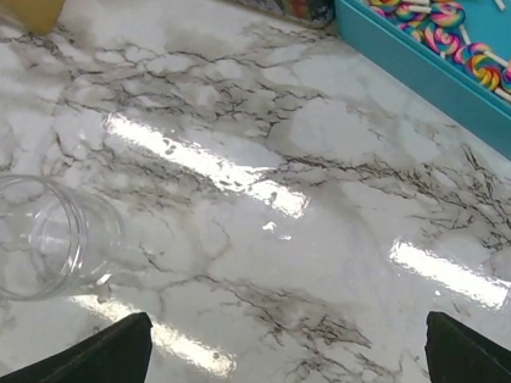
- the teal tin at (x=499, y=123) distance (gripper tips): 21.9 cm
